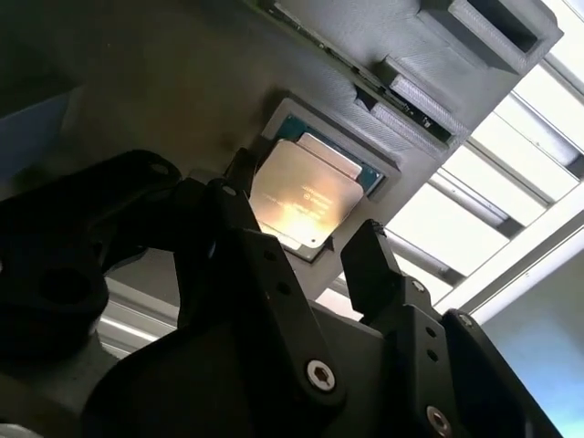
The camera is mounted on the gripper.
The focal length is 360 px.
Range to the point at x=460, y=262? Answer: 195 millimeters.
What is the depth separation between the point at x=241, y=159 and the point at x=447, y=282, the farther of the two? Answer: 62 millimeters.
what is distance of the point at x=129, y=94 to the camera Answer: 142 millimeters.
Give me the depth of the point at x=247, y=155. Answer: 146 millimeters.
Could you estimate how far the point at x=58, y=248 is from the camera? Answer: 66 millimeters.
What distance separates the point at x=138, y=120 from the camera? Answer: 147 millimeters.
